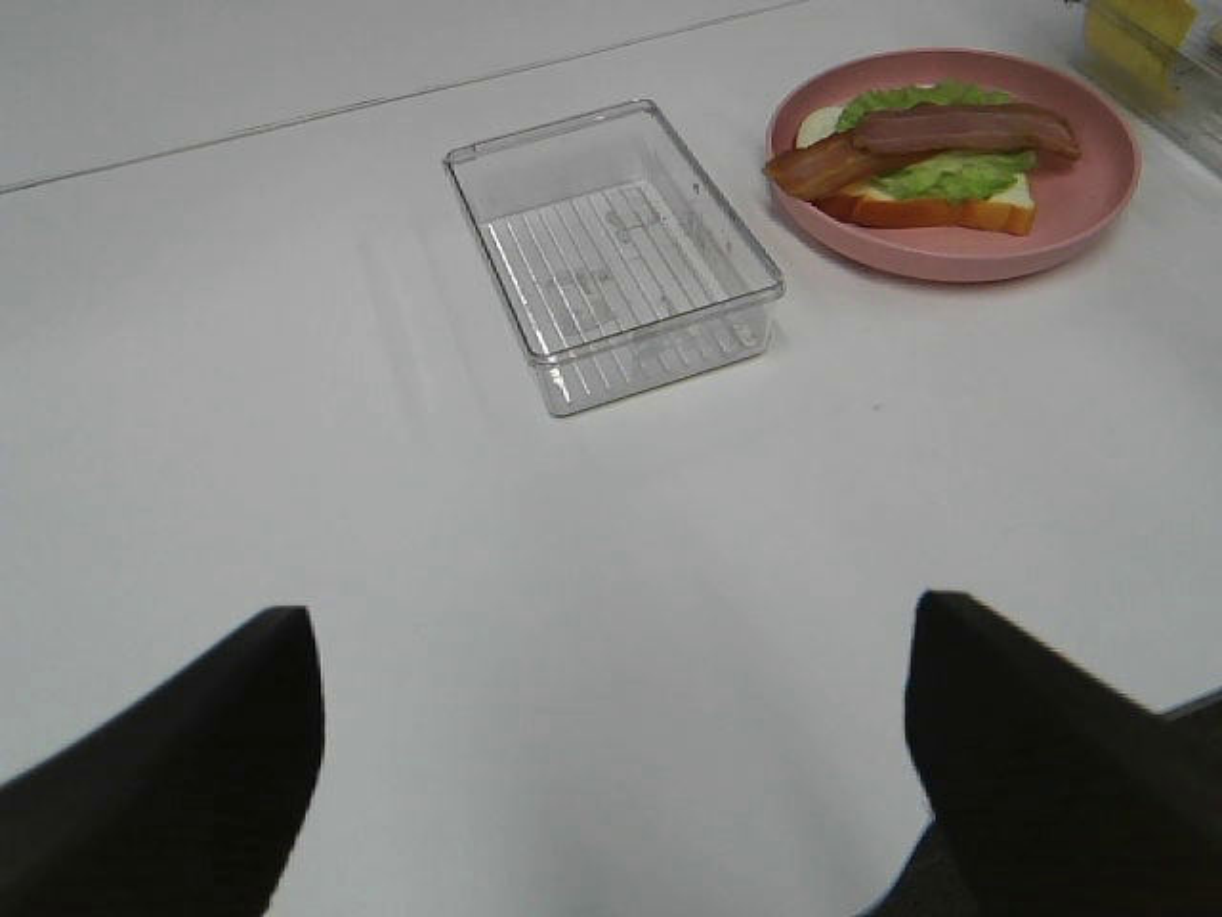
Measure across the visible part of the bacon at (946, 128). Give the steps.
Actual span ≈ 12.6 cm
Endpoints: (856, 127), (1072, 131)
Span in the image = sqrt((1072 - 856)^2 + (131 - 127)^2) = 216 px
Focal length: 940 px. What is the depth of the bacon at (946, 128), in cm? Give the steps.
Distance = focal length * actual span / span in the image = 940 * 12.6 / 216 = 54.8 cm
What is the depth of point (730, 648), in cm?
38.5
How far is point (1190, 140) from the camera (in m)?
0.579
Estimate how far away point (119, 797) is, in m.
0.076
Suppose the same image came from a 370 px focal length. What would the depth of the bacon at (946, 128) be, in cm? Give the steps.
Distance = focal length * actual span / span in the image = 370 * 12.6 / 216 = 21.6 cm
